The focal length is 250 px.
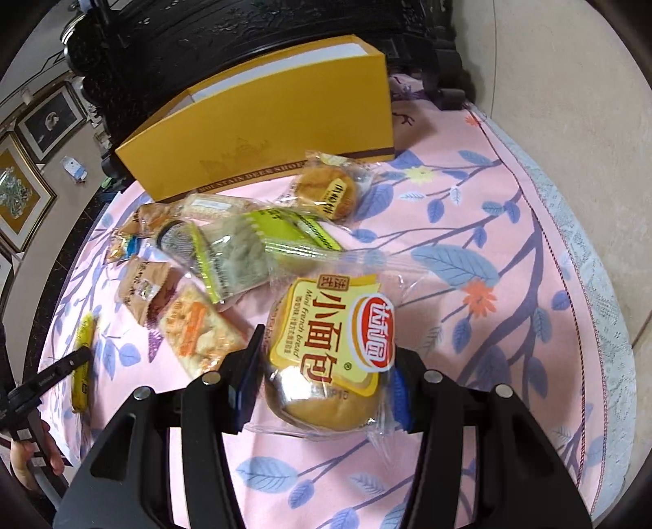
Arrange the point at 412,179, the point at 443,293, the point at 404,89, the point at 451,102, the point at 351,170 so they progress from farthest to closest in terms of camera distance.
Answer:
the point at 404,89 > the point at 451,102 > the point at 412,179 > the point at 351,170 > the point at 443,293

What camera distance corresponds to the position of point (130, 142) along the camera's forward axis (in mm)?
200

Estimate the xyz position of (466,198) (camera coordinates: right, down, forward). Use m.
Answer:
(0.130, -0.062, 0.195)

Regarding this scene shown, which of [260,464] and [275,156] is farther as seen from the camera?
[275,156]

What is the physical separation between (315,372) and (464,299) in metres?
0.119

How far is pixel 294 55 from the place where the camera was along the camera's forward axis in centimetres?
29.7

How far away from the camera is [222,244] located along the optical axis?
16.9 cm

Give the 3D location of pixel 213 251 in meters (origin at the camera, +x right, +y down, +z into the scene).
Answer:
(-0.079, -0.011, 0.165)

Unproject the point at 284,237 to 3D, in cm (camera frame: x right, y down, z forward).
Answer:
(-2.9, -2.1, 18.2)

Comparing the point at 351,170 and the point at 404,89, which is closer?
the point at 351,170

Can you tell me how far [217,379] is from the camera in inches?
2.80

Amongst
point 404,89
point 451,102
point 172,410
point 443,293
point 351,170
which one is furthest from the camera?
point 404,89

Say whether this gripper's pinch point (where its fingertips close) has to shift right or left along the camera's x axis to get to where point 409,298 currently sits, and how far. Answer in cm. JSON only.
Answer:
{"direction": "right", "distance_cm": 5.6}

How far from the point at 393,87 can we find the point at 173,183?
0.404 m

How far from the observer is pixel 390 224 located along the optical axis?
7.78 inches

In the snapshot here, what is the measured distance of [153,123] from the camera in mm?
266

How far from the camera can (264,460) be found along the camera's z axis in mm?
118

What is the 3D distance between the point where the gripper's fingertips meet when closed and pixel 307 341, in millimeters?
42

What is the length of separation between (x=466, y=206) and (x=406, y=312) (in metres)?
0.115

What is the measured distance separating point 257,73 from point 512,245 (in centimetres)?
44.0

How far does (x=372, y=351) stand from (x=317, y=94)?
205 mm

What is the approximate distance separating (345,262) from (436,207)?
0.107 m

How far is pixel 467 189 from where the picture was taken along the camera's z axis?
0.200m

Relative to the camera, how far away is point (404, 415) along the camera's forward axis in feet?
0.223

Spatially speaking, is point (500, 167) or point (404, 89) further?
point (404, 89)

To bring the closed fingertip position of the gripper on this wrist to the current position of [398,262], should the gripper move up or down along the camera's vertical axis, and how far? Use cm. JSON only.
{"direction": "up", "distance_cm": 4.0}

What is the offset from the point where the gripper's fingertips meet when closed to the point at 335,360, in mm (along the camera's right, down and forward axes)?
(3, -3, -45)
